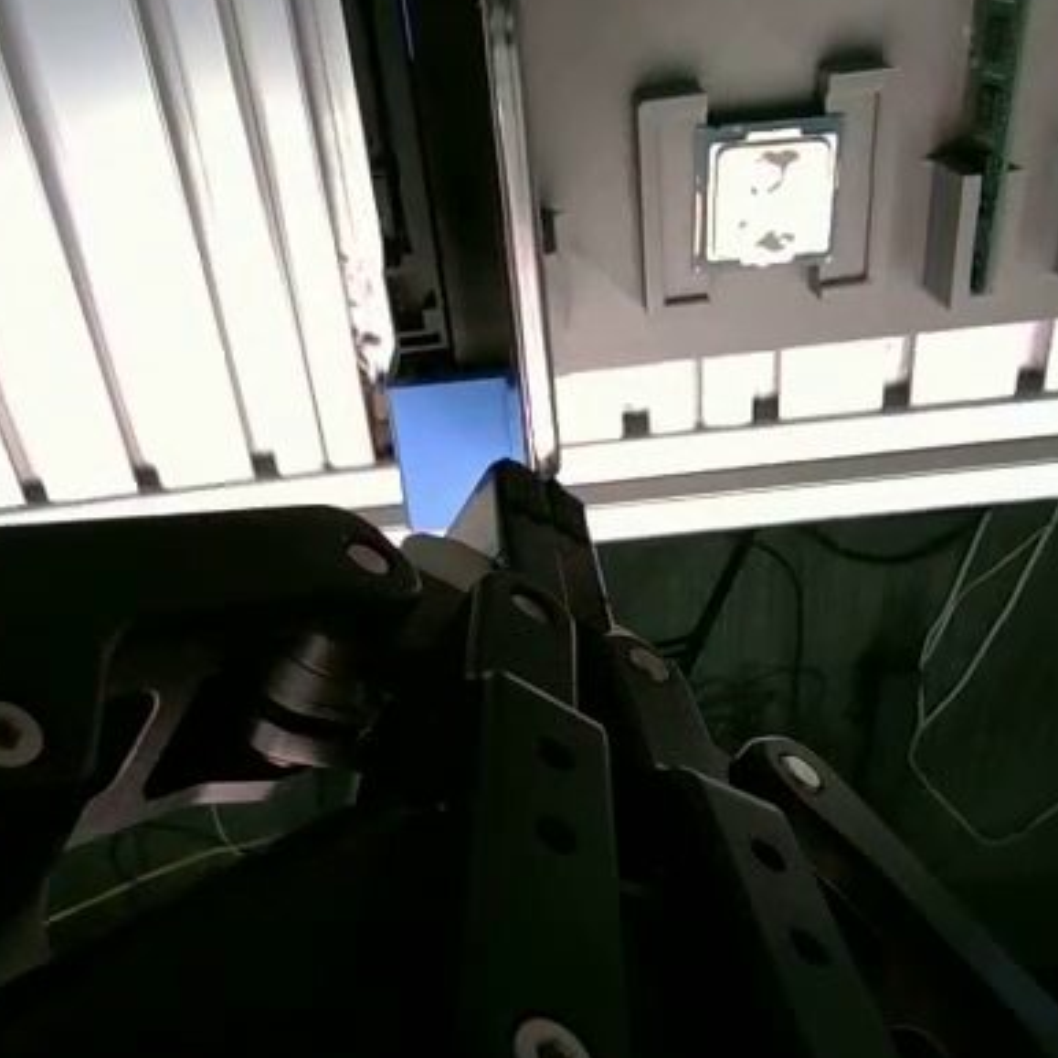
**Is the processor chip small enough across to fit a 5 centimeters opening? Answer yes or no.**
Yes

